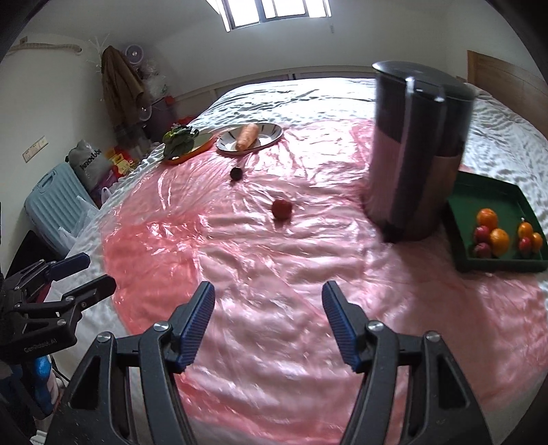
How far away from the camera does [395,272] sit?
0.22 metres

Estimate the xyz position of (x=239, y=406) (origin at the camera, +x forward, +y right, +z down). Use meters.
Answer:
(0.141, -0.027, 0.161)

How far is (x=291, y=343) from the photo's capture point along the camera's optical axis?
0.594 feet

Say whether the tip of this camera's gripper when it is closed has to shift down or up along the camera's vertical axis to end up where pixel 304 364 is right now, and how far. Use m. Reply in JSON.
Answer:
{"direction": "down", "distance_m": 0.087}

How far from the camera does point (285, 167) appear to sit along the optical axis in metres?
0.41

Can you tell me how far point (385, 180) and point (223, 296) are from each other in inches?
10.10

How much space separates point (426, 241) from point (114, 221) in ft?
2.08

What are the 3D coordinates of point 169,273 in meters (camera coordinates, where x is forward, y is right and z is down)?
(0.278, -0.144, 0.063)

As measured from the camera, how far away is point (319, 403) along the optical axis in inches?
5.27

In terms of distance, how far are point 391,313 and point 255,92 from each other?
1.26m

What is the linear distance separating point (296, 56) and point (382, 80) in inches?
74.90

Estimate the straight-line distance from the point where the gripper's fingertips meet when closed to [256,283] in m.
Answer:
0.12

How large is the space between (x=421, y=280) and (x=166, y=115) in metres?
2.41

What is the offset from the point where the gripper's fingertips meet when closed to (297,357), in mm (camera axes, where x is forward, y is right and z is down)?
(40, 25, 83)

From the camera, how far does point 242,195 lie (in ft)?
1.23

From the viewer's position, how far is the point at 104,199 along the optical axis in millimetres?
1140

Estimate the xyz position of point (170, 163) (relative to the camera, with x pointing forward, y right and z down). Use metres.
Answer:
(0.567, -0.297, -0.201)

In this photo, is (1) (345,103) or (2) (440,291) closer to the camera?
(2) (440,291)

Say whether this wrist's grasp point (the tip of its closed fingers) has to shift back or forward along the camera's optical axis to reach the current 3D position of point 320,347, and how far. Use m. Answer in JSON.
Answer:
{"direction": "forward", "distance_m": 0.043}

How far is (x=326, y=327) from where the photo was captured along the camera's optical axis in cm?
18.5

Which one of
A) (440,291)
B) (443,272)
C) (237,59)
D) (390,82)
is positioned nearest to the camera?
(390,82)

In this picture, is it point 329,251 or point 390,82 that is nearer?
point 390,82

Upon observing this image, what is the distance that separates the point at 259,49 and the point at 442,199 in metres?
2.05

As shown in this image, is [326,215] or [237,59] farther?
[237,59]

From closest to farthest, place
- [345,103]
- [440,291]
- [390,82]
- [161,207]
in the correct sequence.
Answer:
[390,82]
[440,291]
[161,207]
[345,103]

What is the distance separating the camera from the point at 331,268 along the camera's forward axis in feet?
0.79

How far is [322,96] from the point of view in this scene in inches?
31.59
